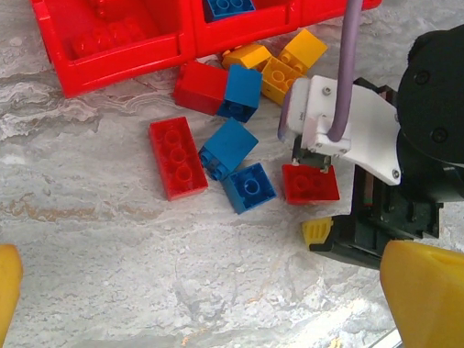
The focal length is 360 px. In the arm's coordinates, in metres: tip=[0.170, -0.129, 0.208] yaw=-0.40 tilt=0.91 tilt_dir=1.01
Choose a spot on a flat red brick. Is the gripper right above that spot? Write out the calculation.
Flat red brick: at (180, 156)
Going straight down, the gripper lands at: (145, 287)
Gap right in the image ~ 0.021 m
Gap up in the image ~ 0.099 m
Image right, in the arm's axes = (cos(yaw), sin(yaw)) = (cos(-0.40), sin(-0.40)) = (0.921, -0.389)
Image up, in the arm's axes = (-sin(yaw), cos(yaw)) = (0.389, 0.921)
Move = gap right * image right + gap up * image up = 0.021 * (0.921, -0.389) + 0.099 * (0.389, 0.921) = (0.058, 0.083) m
Goal = tip + move = (0.170, -0.129) + (0.058, 0.083) = (0.228, -0.046) m
Length of the move = sqrt(0.058**2 + 0.083**2) = 0.101 m
Lined up (within 0.02 m)? 0.101 >= 0.02, so no
